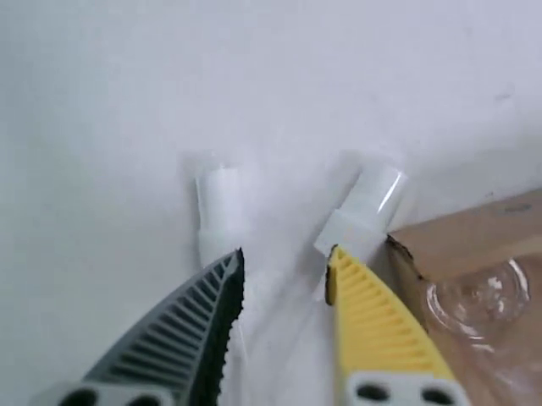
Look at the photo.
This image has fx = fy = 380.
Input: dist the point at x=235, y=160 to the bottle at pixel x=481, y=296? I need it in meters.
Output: Taking depth into account, the point at x=235, y=160 and the bottle at pixel x=481, y=296 are 0.104 meters apart.
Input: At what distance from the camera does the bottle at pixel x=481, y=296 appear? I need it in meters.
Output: The bottle at pixel x=481, y=296 is at a depth of 0.143 meters.
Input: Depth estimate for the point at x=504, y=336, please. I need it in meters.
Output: From where the picture was taken, the point at x=504, y=336 is about 0.144 meters away.
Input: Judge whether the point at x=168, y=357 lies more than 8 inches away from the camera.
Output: no
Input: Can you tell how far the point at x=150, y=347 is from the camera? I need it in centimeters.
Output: In camera coordinates, the point at x=150, y=347 has a depth of 9.0 centimeters.
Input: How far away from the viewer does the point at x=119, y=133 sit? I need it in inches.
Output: The point at x=119, y=133 has a depth from the camera of 5.6 inches.
